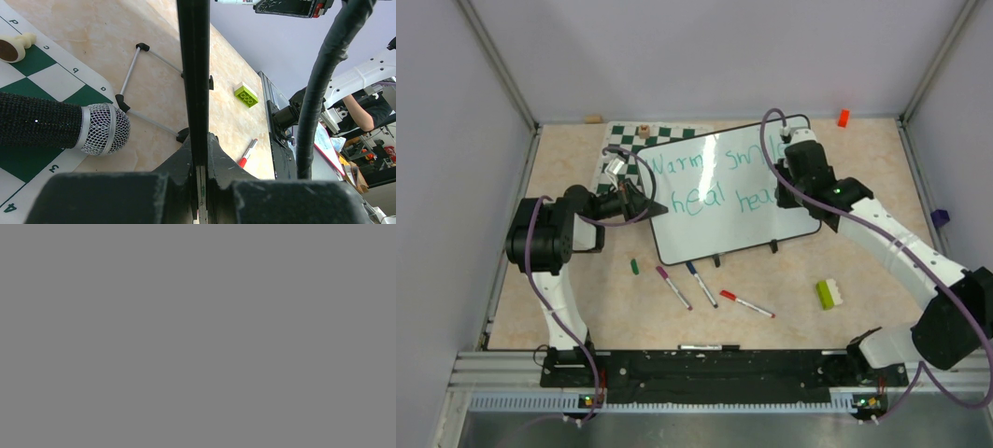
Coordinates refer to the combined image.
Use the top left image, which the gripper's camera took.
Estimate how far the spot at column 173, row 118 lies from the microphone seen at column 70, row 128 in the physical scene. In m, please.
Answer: Roughly 0.169m.
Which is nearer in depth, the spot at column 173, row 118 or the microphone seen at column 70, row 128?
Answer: The microphone seen at column 70, row 128 is nearer.
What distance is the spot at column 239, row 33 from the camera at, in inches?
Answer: The spot at column 239, row 33 sits about 31.4in away.
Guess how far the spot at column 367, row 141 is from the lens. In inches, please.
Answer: Maybe 146.8in.
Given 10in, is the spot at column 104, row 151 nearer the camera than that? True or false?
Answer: true
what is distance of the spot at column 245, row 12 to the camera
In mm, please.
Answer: Roughly 750mm from the viewpoint.
